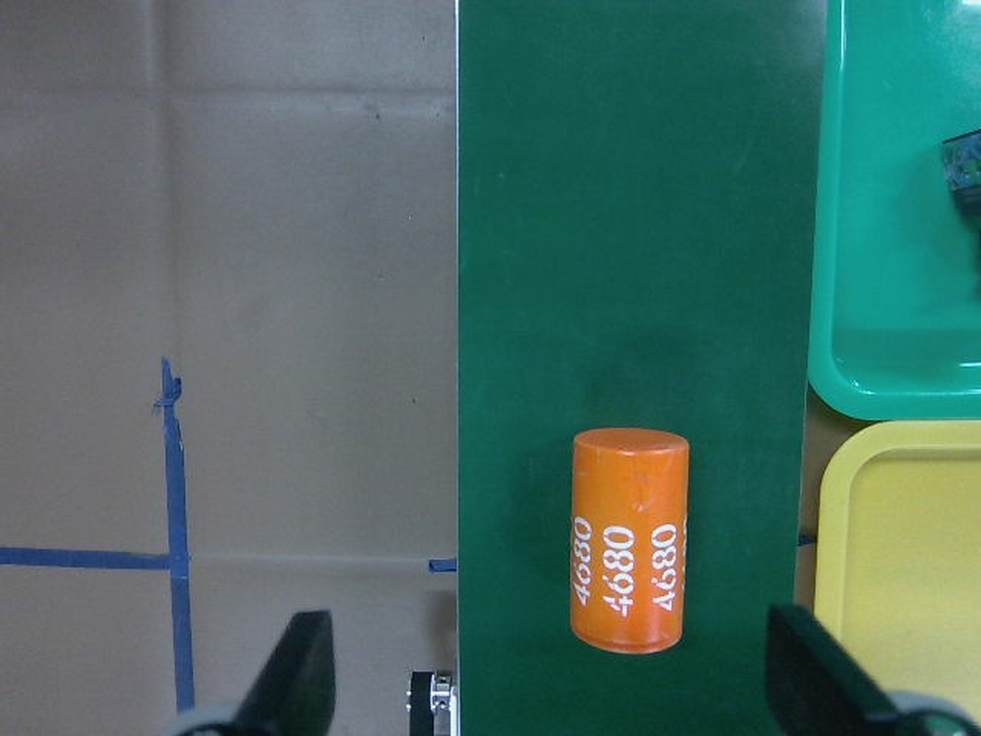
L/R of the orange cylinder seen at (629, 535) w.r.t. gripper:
Right
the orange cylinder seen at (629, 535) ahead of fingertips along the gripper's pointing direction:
4.3 inches
